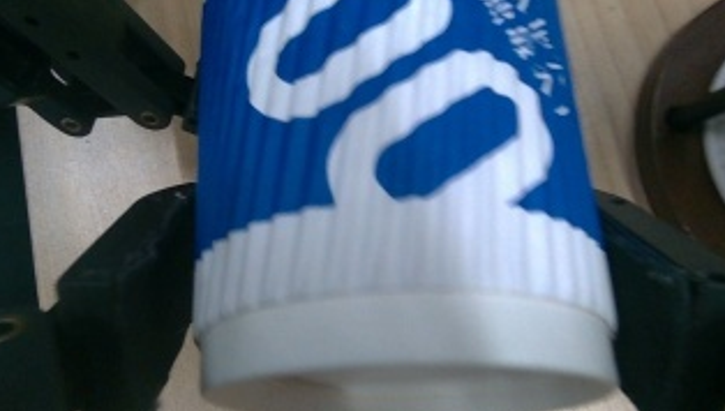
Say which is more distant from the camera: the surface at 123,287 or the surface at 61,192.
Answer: The surface at 61,192.
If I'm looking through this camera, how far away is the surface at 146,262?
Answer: About 6.6 centimetres.
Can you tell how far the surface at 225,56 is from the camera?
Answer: About 6.4 centimetres.
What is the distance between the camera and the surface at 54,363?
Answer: About 5.3 centimetres.
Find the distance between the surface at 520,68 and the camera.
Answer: About 6.1 centimetres.
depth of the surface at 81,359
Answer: About 6.1 centimetres.
